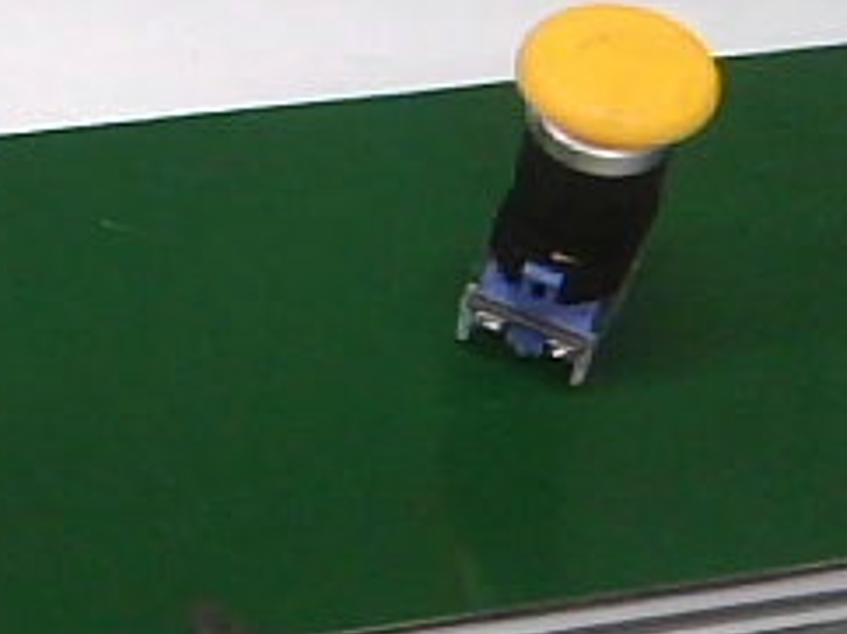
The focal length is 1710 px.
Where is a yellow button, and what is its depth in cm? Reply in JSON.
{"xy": [614, 75], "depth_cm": 31.4}
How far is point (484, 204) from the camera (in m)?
0.404
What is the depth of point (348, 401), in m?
0.365
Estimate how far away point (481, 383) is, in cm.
36.9
